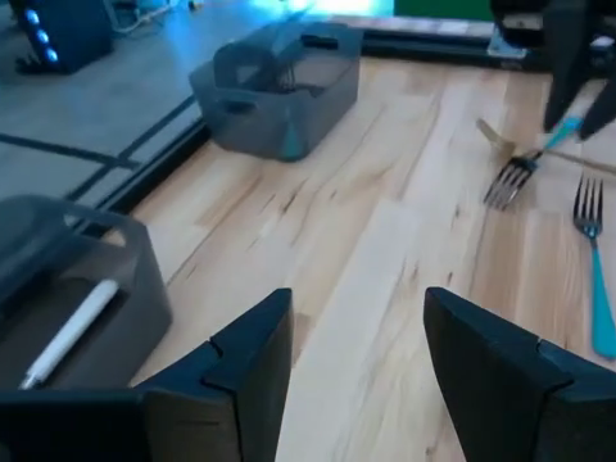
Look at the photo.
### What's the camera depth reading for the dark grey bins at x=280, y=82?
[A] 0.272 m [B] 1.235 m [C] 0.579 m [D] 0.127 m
C

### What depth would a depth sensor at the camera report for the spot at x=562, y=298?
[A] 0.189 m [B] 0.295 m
B

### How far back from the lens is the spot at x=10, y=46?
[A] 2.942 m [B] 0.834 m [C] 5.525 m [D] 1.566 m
A

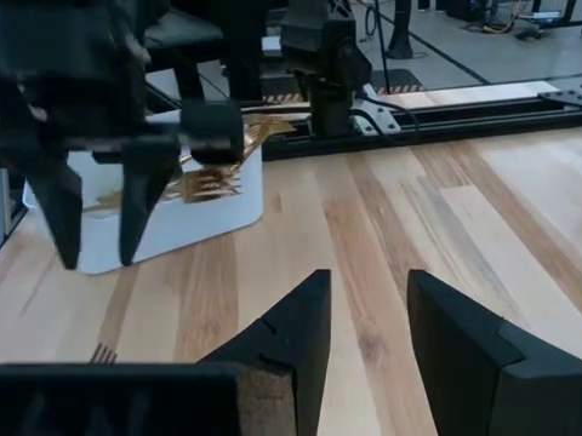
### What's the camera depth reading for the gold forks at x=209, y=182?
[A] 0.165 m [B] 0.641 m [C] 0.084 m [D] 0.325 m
D

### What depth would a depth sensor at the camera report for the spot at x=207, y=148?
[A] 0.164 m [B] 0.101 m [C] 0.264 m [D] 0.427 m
C

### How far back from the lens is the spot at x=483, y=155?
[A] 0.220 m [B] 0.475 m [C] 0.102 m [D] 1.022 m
B

